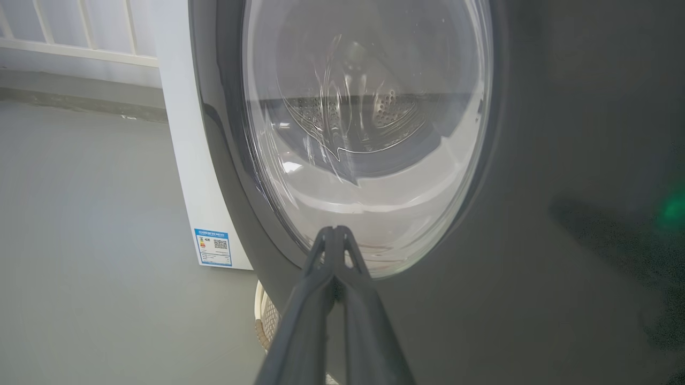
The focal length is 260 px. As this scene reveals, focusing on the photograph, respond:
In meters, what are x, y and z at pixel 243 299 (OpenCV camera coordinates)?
(-0.202, 0.232, 0.551)

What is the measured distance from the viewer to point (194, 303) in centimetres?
52.3

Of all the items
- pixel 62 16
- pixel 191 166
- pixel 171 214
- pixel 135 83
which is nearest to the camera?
pixel 191 166

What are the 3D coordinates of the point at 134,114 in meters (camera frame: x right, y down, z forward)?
(-0.876, -0.316, 1.107)

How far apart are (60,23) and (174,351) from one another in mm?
1309

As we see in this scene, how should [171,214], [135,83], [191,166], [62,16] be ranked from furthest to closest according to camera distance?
1. [135,83]
2. [62,16]
3. [171,214]
4. [191,166]

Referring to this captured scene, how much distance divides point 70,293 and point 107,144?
0.645m

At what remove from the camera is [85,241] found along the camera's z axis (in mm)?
589

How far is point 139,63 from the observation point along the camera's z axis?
107.2 centimetres

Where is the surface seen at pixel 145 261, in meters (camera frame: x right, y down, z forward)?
(-0.430, 0.163, 0.578)

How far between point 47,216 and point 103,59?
77.5 centimetres

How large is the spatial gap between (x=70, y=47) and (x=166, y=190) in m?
0.832

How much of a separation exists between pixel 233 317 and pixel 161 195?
0.454 metres

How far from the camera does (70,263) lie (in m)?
0.540

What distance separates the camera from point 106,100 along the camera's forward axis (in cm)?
106.3

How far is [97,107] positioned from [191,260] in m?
0.971

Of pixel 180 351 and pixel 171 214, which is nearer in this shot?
pixel 180 351

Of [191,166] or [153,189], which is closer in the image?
[191,166]

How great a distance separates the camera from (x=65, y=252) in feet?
1.835

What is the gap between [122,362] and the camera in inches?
16.47

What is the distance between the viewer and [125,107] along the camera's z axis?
1.088 m

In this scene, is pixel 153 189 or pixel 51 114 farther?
pixel 51 114

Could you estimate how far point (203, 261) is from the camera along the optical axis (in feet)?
1.863
